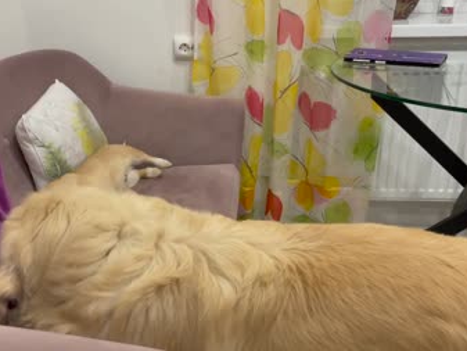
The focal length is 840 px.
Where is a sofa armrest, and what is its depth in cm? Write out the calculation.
Pixel: (176, 125)
Edge pixels: (104, 113), (241, 138)
Size in pixels = √((241 - 104)² + (138 - 113)²) = 139 px
Real size ≈ 56.2 cm
Distance = focal length · real size / size in pixels = 840 · 56.2 / 139 = 339.6 cm
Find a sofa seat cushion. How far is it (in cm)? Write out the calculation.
Pixel: (197, 187)
Edge pixels: (136, 185), (239, 192)
Size in pixels = √((239 - 136)² + (192 - 185)²) = 103 px
Real size ≈ 38.4 cm
Distance = focal length · real size / size in pixels = 840 · 38.4 / 103 = 313.2 cm
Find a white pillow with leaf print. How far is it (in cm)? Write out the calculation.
Pixel: (57, 135)
Edge pixels: (38, 189), (72, 92)
Size in pixels = √((72 - 38)² + (189 - 92)²) = 103 px
Real size ≈ 37.3 cm
Distance = focal length · real size / size in pixels = 840 · 37.3 / 103 = 304.2 cm
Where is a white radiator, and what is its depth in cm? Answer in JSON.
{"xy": [417, 164], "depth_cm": 366.3}
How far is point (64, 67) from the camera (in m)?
3.337
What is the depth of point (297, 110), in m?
3.596
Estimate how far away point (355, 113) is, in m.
3.505
